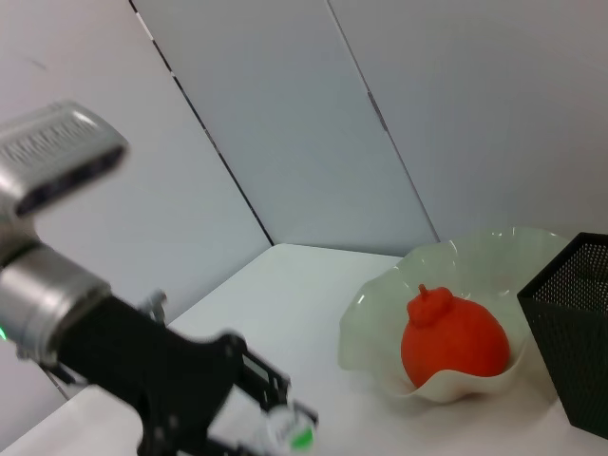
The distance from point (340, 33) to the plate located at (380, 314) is 29 cm.
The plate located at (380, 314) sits 56 cm from the camera.
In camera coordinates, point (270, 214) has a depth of 95 cm.
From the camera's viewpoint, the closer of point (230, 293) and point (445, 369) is point (445, 369).
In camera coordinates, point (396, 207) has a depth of 69 cm.
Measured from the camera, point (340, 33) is 59 cm away.
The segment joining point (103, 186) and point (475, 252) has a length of 56 cm.
